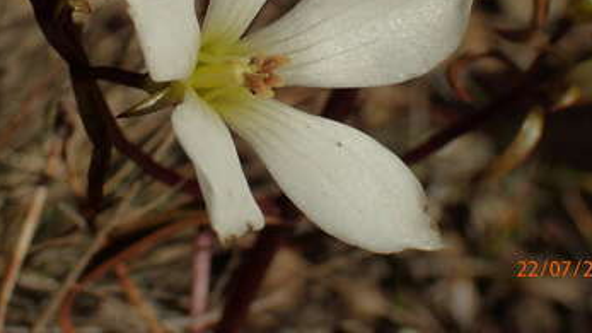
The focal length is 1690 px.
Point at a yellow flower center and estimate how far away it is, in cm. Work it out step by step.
Location: (231, 74)
Opposite edges: (173, 84), (287, 62)
Size in the image = √((287 - 173)² + (84 - 62)²) = 116 px
Actual size ≈ 1.1 cm
Depth = focal length · actual size / size in the image = 1690 · 1.1 / 116 = 16.0 cm
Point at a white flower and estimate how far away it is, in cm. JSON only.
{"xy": [296, 53], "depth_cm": 15.6}
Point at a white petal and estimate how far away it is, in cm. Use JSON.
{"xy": [372, 24], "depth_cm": 15.1}
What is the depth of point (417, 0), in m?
0.148
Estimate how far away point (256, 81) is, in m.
0.153
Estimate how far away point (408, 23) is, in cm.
14.9
